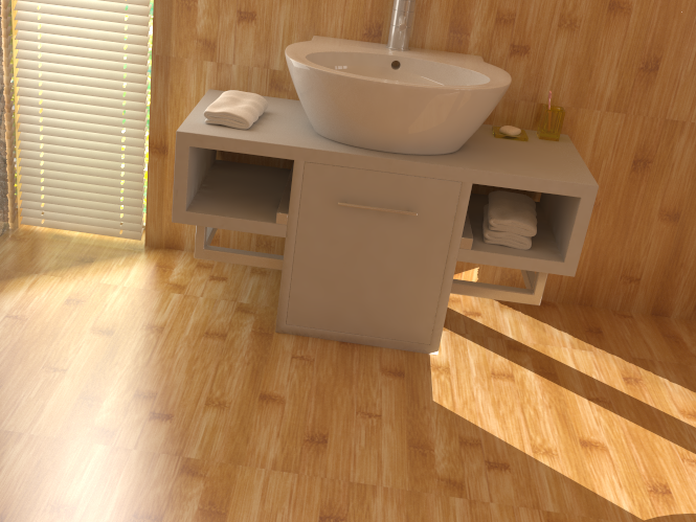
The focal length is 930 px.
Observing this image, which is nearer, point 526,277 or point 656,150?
point 526,277

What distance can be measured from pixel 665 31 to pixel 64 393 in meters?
2.00

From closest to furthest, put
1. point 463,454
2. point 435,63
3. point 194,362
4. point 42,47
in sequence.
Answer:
point 463,454 < point 194,362 < point 435,63 < point 42,47

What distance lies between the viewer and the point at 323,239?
2.61 meters

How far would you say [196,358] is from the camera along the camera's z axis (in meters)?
2.54

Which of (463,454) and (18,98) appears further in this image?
(18,98)

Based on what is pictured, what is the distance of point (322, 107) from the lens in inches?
99.4

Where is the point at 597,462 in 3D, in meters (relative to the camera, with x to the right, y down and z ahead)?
(0.62, 0.50, 2.34)

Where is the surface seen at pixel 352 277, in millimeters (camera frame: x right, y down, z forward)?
(11, 48, 2654)

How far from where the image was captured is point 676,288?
124 inches

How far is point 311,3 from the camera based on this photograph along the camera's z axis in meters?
2.85

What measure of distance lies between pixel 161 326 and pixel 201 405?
1.39 ft

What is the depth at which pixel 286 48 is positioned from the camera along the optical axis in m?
2.64

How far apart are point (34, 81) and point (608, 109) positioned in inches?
71.7

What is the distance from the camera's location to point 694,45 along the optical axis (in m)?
2.86

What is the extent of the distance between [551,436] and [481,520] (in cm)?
44

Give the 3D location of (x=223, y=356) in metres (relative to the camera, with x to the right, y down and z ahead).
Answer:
(-0.35, 0.27, 2.57)

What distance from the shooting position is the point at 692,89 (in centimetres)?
290

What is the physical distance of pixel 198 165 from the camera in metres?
2.71

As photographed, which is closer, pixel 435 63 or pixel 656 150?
pixel 435 63

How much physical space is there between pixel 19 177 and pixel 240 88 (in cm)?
84

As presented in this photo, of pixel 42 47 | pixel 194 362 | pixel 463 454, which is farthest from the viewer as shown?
pixel 42 47

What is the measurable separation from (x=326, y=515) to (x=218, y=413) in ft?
1.46
